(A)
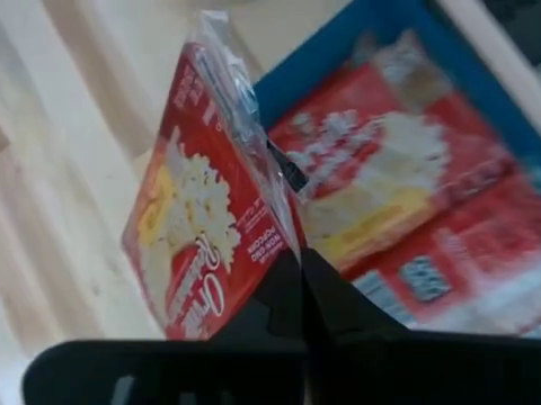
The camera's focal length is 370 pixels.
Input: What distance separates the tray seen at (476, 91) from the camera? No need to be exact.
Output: 8 in
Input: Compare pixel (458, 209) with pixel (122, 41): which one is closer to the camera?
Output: Pixel (458, 209)
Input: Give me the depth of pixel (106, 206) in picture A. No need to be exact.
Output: 12 in
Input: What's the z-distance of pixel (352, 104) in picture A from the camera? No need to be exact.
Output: 8 in
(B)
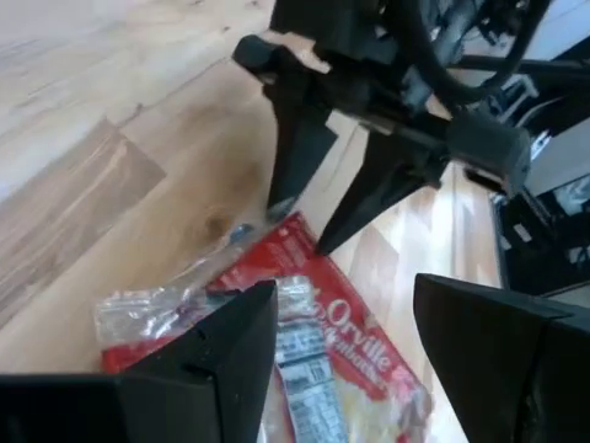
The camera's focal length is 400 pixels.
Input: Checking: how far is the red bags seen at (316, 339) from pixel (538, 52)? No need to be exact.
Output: 144 in
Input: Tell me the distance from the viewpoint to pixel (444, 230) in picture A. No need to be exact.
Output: 8 in
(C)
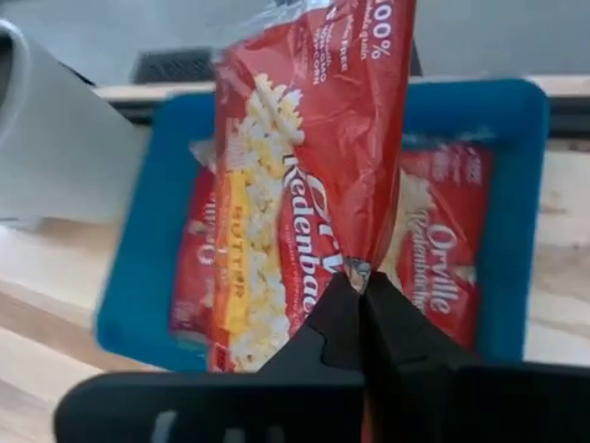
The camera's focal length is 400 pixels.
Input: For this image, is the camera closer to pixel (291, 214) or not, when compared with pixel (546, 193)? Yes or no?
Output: Yes
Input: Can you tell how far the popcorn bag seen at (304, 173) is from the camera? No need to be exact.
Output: 5 in
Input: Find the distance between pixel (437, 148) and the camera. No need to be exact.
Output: 10 in
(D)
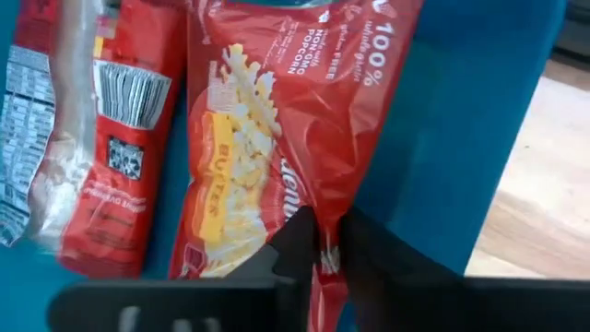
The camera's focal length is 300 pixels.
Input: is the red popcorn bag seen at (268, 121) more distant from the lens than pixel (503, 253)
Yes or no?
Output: No
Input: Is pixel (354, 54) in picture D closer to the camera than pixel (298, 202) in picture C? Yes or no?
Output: Yes
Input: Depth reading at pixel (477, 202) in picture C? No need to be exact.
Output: 9 in
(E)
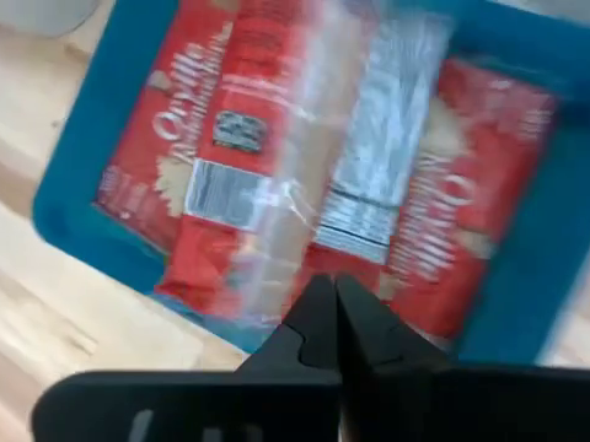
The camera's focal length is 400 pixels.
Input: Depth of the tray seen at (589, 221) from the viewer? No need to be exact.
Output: 7 in
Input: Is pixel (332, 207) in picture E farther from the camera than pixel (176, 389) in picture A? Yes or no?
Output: Yes
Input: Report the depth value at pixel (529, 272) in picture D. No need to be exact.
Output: 6 in
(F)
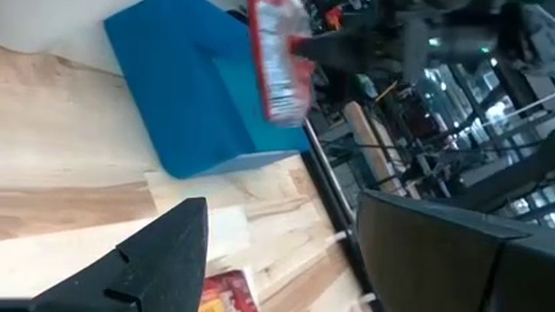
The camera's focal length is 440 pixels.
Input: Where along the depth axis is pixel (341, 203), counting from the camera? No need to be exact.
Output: 29 in
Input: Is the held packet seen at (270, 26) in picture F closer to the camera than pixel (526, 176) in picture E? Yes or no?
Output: No
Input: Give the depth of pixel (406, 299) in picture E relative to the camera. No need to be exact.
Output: 8 in
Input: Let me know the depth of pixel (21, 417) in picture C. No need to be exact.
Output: 16 in
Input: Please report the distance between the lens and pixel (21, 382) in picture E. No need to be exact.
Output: 11 in
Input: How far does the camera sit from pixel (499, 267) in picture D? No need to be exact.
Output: 6 in
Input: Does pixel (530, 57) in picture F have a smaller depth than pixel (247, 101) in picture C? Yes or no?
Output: No
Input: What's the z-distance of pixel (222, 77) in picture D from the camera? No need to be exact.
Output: 5 in
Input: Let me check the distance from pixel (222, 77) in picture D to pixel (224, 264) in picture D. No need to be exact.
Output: 3 in
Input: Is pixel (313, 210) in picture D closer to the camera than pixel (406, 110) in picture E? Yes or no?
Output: Yes
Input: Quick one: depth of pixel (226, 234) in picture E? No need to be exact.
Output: 8 in
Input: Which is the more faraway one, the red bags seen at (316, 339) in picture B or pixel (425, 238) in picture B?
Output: Pixel (425, 238) in picture B
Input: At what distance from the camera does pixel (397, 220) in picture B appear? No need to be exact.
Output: 14 in
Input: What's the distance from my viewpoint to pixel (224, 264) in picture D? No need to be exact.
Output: 4 in
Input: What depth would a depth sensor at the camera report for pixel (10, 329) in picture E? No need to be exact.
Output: 12 in
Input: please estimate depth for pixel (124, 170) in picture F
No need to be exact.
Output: 12 in
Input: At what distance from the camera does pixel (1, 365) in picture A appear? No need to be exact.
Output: 12 in
